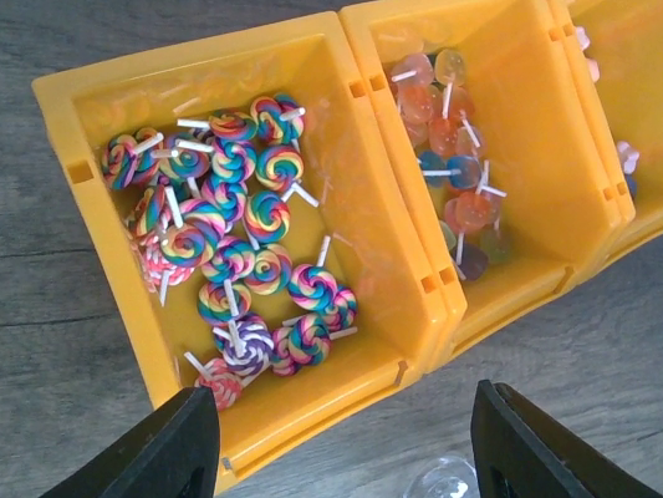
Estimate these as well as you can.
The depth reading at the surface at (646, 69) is 32.1cm.
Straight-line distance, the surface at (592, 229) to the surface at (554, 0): 12.3cm.
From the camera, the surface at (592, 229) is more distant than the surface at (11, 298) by 3.9cm.
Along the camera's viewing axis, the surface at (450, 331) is 22.6cm out.
